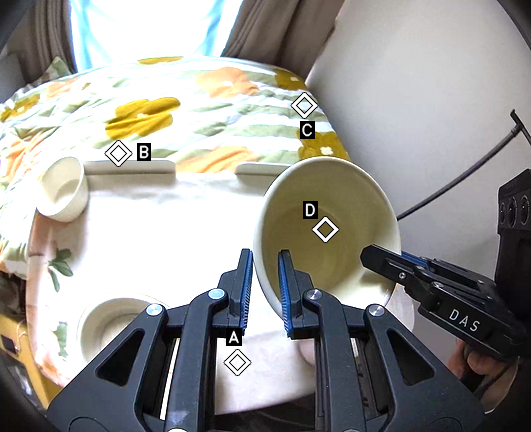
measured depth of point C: 87.6 centimeters.
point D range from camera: 15.6 centimeters.
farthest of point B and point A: Point B.
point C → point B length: 80.0 centimeters.
